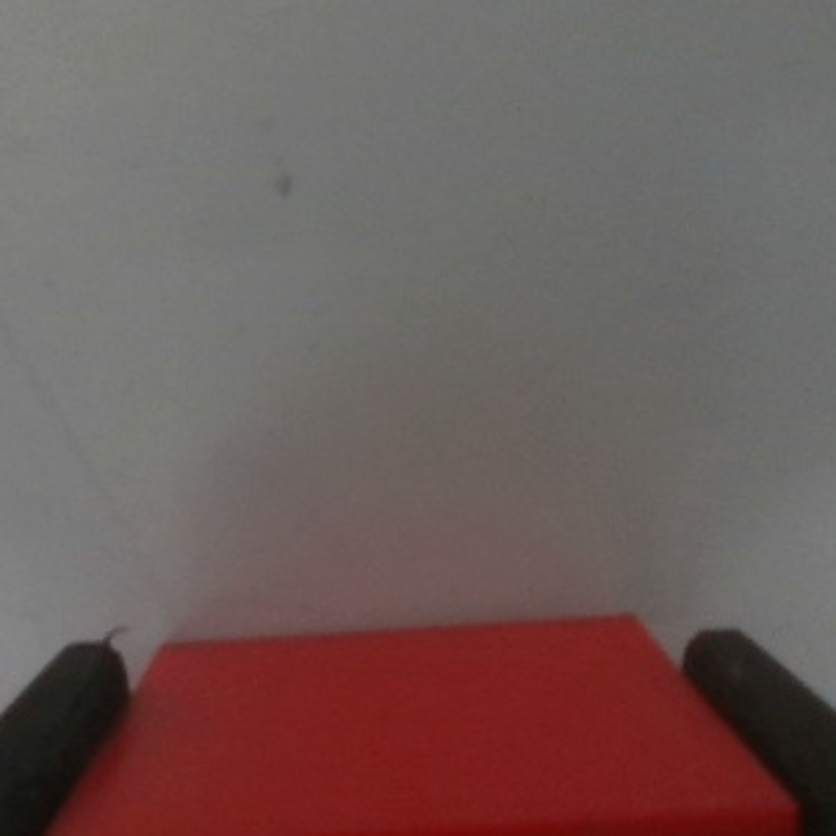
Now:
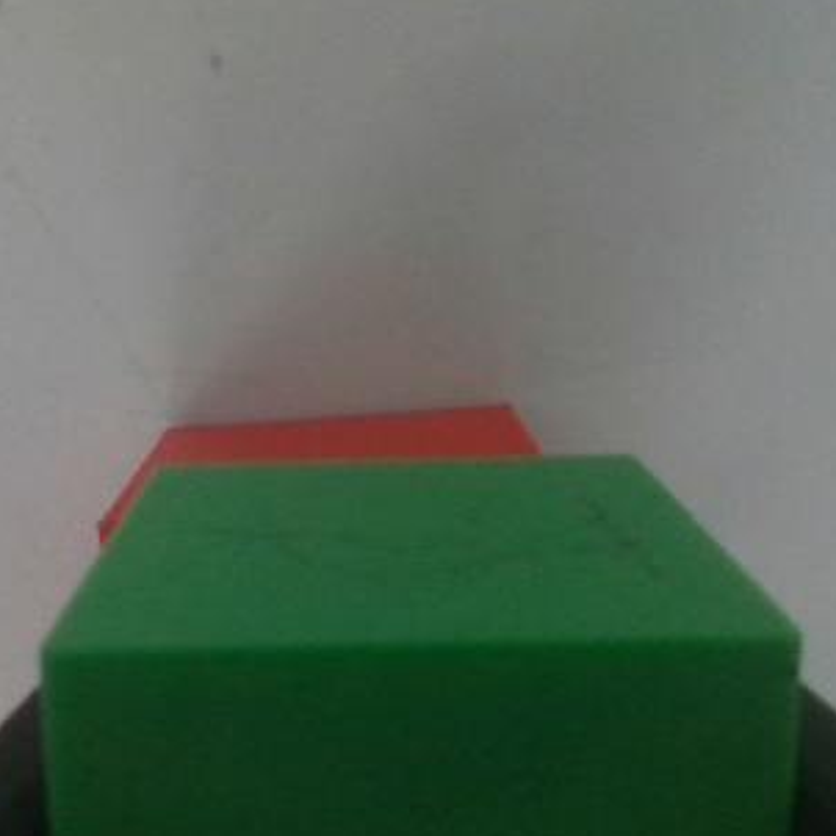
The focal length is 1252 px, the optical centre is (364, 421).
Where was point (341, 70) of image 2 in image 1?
[438, 200]
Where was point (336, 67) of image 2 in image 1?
[431, 197]
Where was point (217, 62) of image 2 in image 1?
[280, 185]
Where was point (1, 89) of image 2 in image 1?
out of view
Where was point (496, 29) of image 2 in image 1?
[634, 155]
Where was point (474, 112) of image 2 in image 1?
[604, 257]
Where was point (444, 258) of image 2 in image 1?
[560, 440]
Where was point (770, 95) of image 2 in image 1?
out of view
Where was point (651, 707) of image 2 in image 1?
moved
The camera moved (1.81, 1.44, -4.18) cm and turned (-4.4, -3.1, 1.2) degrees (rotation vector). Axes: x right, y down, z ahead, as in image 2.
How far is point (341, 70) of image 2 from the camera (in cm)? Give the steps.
Match in image 1: (438, 200)
Lens distortion: small
With the camera's turn undone = (438, 200) rotated by (4.4, 3.1, -1.2) degrees = (502, 96)
Disparity in x = 502 - 341 = 161 px
Pixels from centre = 502 - 364 = 138 px
Depth = (focal length * move right - pixels from centre * move ahead) / disparity = (1252 * 1.81 - 138 * (-4.18)) / 161 = (2266.12 - (-576.84)) / 161 = 2842.96 / 161 = 17.7 cm
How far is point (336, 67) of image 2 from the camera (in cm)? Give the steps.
Match in image 1: (431, 197)
Lens distortion: small
With the camera's turn undone = (431, 197) rotated by (4.4, 3.1, -1.2) degrees = (495, 93)
Disparity in x = 495 - 336 = 159 px
Pixels from centre = 495 - 364 = 131 px
Depth = (focal length * move right - pixels from centre * move ahead) / disparity = (1252 * 1.81 - 131 * (-4.18)) / 159 = (2266.12 - (-547.58)) / 159 = 2813.7 / 159 = 17.7 cm
